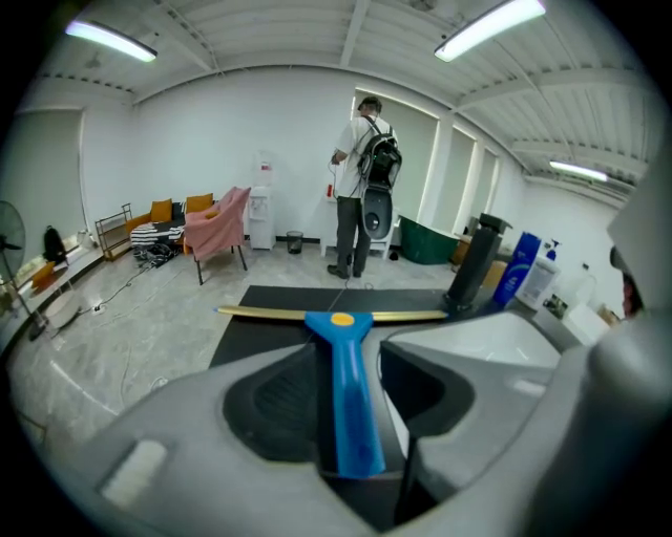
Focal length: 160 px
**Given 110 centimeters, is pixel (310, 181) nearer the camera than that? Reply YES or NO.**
NO.

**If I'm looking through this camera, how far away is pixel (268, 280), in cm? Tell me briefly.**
The distance between the lens and pixel (268, 280) is 148.9 centimeters.

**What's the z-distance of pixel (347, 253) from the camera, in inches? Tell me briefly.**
Pixel (347, 253) lies at roughly 62.2 inches from the camera.

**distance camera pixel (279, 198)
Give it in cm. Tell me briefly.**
The range from the camera to pixel (279, 198) is 211.0 centimeters.

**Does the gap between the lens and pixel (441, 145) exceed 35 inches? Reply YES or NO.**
YES.

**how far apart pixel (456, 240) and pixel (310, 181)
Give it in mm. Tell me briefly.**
The distance from pixel (456, 240) to pixel (310, 181) is 2478 millimeters.

